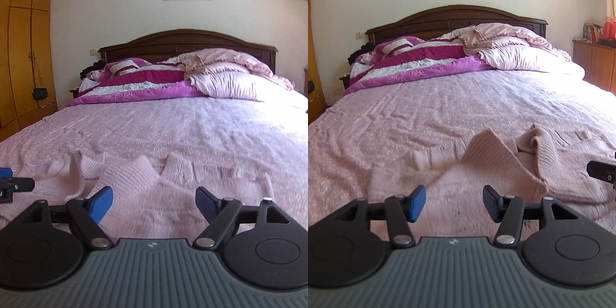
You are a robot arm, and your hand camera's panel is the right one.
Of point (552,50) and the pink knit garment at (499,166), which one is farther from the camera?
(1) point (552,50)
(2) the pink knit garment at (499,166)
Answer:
1
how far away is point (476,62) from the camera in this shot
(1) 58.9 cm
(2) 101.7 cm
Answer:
2
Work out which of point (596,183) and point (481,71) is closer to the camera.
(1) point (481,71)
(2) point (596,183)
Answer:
2
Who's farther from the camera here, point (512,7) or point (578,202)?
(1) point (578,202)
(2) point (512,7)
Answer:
2
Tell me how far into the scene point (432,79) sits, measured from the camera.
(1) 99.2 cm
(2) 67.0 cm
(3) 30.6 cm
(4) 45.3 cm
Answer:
1
